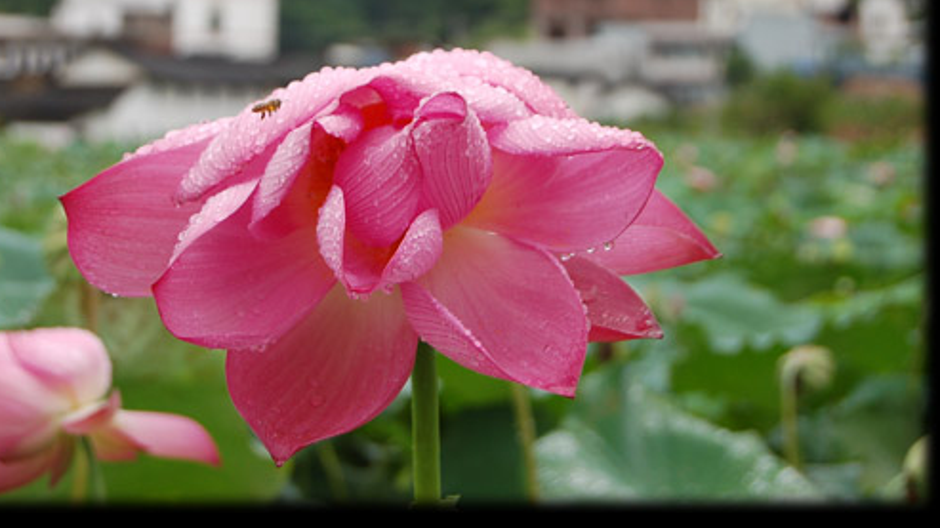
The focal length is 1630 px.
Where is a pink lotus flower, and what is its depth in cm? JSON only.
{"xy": [388, 235], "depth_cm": 56.9}
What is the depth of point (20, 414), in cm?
60.5
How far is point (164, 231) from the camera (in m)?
0.578
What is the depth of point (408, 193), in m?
0.569
